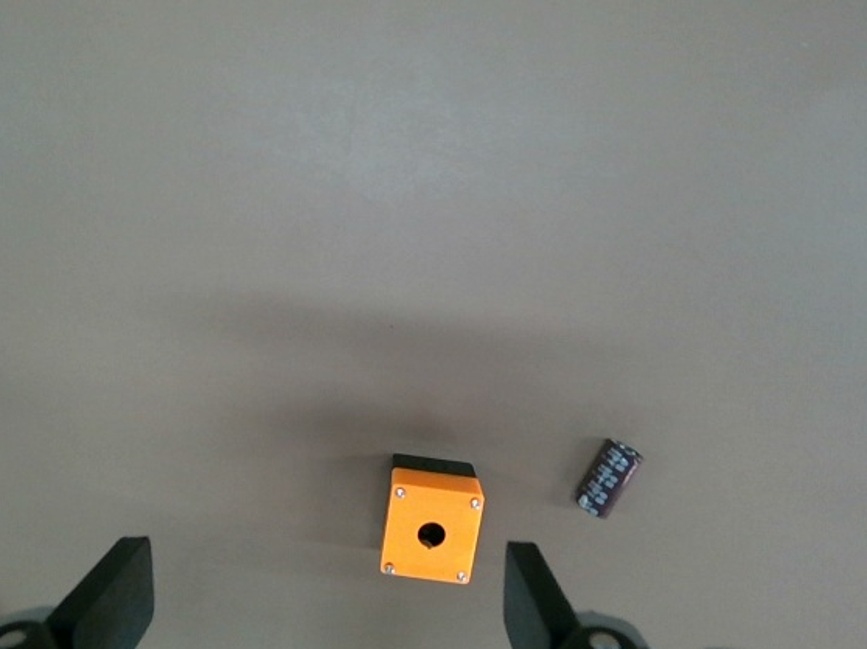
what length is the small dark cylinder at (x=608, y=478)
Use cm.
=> 7
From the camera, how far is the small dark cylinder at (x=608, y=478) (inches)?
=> 20
